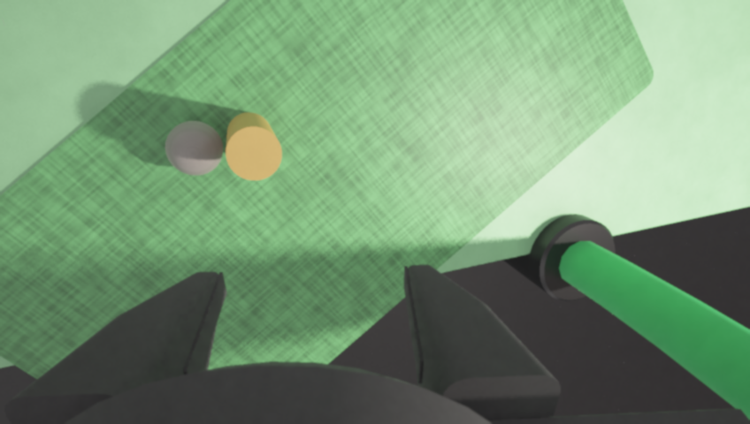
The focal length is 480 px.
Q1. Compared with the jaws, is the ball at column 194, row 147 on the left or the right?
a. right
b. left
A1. b

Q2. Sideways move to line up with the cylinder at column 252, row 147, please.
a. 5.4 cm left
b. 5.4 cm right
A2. a

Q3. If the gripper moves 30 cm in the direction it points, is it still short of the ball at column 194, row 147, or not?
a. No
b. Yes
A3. a

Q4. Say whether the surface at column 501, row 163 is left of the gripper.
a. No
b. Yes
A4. a

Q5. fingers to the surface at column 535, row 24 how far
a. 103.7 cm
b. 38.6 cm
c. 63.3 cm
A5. b

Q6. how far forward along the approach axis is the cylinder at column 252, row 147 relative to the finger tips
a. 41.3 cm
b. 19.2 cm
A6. b

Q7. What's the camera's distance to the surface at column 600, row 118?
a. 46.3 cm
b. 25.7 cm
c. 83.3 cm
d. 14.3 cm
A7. a

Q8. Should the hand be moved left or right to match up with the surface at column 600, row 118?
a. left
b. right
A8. b

